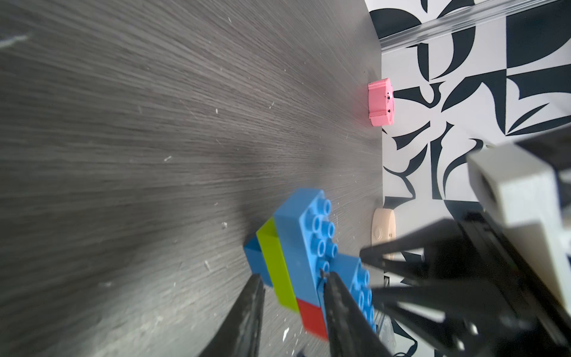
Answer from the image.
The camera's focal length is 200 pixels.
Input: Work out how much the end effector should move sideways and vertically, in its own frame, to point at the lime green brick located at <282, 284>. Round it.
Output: 0.01 m to the left, then 0.03 m down
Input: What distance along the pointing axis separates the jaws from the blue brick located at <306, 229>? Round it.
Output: 0.02 m
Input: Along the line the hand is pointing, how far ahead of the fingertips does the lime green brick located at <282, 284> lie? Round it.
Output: 0.02 m
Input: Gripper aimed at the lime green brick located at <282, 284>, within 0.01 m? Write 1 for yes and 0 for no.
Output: 0
